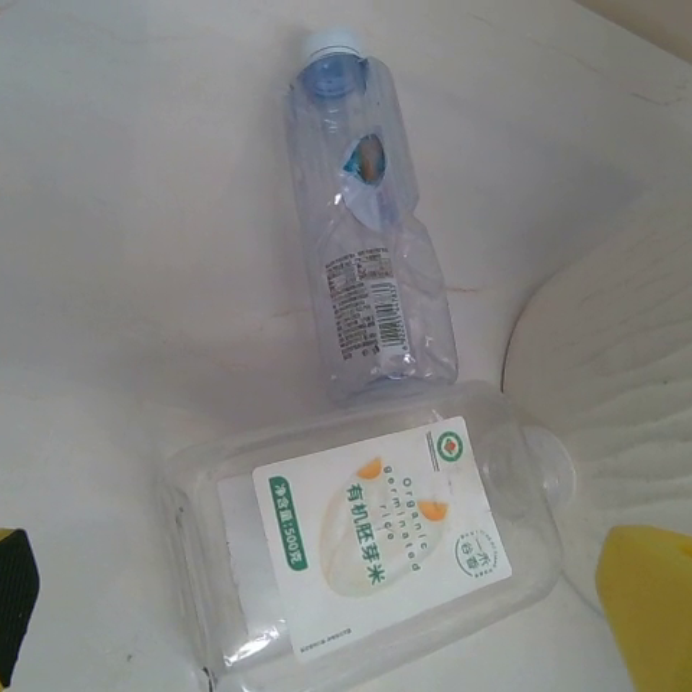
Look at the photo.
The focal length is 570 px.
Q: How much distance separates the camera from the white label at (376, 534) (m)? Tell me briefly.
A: About 0.19 meters from the camera.
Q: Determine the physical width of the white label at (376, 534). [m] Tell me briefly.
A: 0.06 meters wide.
